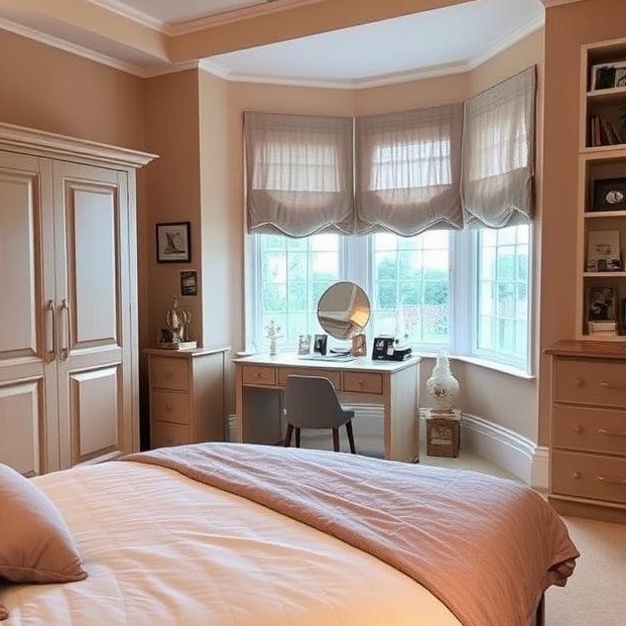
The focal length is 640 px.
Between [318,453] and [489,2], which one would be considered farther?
[489,2]

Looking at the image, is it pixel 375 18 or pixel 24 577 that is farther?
pixel 375 18

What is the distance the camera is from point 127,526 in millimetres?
1755

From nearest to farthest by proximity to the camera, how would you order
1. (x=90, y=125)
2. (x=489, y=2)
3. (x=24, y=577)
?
1. (x=24, y=577)
2. (x=489, y=2)
3. (x=90, y=125)

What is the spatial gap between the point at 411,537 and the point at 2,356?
2279mm

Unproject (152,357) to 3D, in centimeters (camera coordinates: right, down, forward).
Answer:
(-109, 30, 437)

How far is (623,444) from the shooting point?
3.16 meters

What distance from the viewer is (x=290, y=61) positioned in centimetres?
444

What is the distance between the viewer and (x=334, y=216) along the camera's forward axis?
4920 mm

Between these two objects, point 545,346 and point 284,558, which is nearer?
point 284,558

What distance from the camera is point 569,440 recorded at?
3.27m

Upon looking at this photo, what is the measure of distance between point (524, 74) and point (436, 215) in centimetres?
117

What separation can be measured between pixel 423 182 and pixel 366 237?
2.10 feet

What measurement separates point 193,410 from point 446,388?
1.78 meters

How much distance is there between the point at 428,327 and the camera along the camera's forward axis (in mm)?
4920

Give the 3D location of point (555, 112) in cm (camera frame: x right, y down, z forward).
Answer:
(135, -112, 350)

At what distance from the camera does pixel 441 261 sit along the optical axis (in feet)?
15.9

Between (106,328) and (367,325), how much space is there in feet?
6.24

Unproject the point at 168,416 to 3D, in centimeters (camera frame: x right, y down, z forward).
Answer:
(-98, 70, 437)

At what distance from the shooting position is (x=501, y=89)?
409cm

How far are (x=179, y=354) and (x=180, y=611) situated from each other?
120 inches

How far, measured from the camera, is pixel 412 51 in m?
4.25

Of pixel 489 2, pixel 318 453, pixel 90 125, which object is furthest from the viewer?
pixel 90 125
